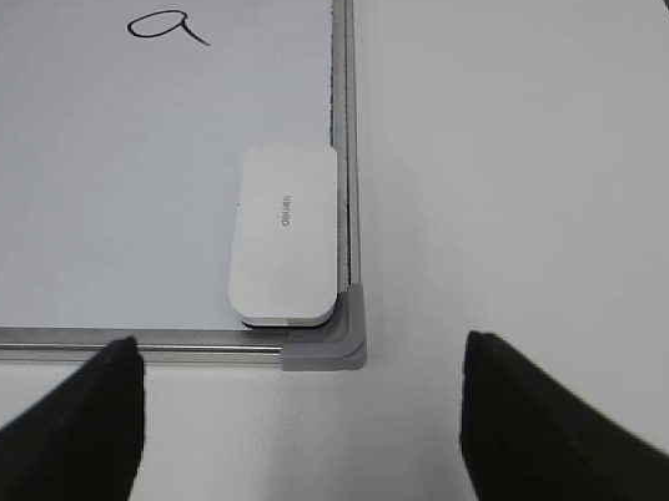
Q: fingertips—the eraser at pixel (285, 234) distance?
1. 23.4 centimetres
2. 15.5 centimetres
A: 1.
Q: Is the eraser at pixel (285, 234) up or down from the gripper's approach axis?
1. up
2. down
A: 2.
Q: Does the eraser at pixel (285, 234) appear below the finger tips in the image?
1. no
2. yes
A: 1.
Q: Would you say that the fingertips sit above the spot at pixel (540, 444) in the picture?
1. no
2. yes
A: 2.
